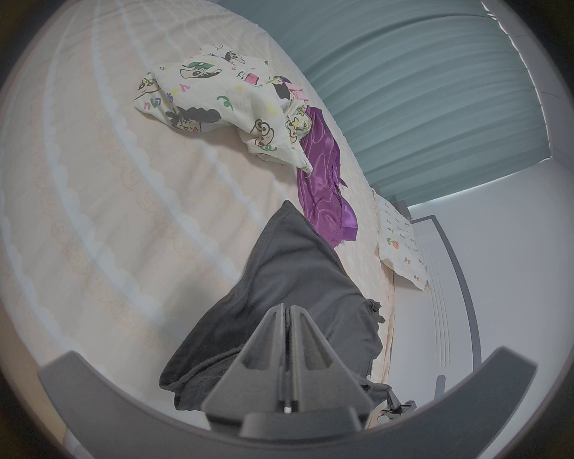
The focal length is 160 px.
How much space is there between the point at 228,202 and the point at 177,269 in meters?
0.093

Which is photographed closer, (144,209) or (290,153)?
(144,209)

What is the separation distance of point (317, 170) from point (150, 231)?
0.945 ft

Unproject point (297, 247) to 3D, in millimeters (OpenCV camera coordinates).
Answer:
(17, 26, 233)

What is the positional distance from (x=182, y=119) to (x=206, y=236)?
0.130 meters

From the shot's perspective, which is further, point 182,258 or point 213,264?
point 213,264

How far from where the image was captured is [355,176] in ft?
2.541

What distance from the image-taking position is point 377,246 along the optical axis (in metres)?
0.698

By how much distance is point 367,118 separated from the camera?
1.067 metres

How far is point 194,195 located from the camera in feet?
0.475

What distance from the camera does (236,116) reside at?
5.81 inches

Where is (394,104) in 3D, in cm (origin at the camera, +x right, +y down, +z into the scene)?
(89.7, -103.8, 89.3)

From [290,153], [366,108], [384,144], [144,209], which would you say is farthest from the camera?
[384,144]

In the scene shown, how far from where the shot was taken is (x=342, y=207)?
0.327 meters

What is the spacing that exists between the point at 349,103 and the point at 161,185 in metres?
1.547

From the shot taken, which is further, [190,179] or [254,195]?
[254,195]

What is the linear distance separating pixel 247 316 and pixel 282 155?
20.5cm

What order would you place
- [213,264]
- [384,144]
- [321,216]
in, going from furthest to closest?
1. [384,144]
2. [321,216]
3. [213,264]

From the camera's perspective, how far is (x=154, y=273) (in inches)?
4.00

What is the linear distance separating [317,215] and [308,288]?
0.426 feet

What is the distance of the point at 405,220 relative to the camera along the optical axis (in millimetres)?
1016

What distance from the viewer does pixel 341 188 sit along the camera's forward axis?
1.672 ft

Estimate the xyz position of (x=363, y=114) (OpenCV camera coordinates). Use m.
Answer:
(0.660, -0.997, 1.060)
